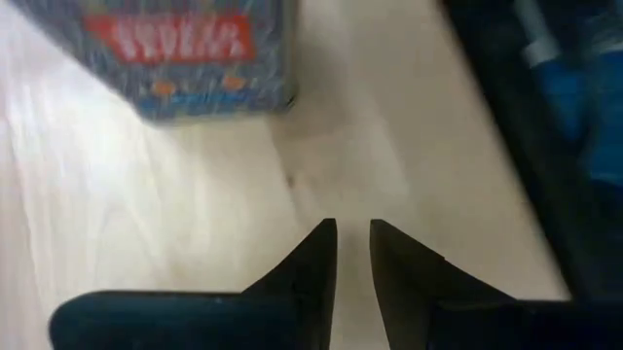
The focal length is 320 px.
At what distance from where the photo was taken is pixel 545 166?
133 mm

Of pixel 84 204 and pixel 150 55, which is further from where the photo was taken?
pixel 84 204

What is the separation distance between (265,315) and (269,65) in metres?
0.076

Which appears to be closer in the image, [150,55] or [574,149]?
[150,55]

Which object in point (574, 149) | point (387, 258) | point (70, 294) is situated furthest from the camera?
point (574, 149)

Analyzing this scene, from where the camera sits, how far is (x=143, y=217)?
117 mm

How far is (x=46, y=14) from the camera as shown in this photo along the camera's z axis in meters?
0.063

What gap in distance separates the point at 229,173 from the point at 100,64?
0.056 metres

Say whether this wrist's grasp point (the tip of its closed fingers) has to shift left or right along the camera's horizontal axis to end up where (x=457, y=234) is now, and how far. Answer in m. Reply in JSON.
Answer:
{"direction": "right", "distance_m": 0.048}

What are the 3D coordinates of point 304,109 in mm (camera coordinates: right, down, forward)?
(-4, -29, 132)

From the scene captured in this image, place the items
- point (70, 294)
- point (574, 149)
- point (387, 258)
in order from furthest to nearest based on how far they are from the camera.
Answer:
point (574, 149)
point (70, 294)
point (387, 258)

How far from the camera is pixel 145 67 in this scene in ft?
0.278

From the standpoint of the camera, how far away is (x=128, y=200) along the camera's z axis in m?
0.118

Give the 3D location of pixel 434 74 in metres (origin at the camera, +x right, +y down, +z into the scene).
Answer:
(0.054, -0.047, 0.142)

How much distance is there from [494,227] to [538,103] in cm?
5.8

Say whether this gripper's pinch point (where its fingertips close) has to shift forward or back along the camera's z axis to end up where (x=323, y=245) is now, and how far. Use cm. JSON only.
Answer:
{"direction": "back", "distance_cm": 3.0}

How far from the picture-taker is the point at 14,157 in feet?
0.383

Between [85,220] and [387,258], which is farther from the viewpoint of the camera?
[85,220]

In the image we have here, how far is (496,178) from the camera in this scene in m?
0.134

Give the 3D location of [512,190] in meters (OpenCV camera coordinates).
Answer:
(0.085, 0.005, 0.134)

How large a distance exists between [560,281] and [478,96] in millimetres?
85

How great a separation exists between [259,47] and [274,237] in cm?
6.8

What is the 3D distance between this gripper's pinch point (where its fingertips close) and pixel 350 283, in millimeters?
23

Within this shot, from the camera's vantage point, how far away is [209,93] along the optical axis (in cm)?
10.4

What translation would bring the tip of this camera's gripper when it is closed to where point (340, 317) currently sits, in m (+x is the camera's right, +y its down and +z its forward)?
(-0.001, 0.032, 0.006)

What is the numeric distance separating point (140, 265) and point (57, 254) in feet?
0.096

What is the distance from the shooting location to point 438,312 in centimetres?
5.5
